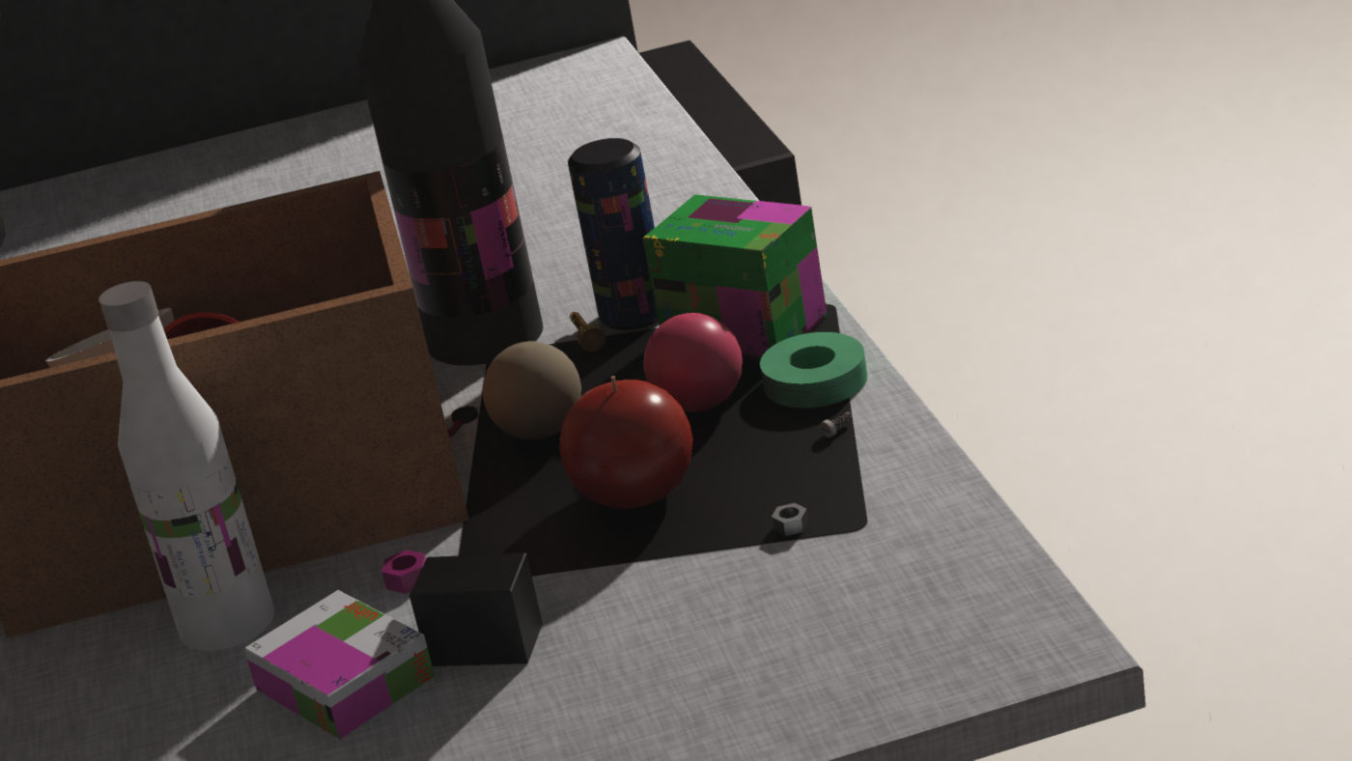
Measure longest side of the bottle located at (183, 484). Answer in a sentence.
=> A ruler laid along the bottle located at (183, 484) would read about 0.24 m.
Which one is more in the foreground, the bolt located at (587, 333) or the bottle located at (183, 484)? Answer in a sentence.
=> In the depth comparison of the bolt located at (587, 333) and the bottle located at (183, 484), the closer one is the bottle.
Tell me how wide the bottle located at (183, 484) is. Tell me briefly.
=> Edge to edge, the bottle located at (183, 484) spans 0.06 m.
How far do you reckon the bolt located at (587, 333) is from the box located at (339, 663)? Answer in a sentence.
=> The direct distance between the bolt located at (587, 333) and the box located at (339, 663) works out to 0.42 m.
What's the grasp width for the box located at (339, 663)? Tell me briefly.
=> For the box located at (339, 663), the width is 0.08 m.
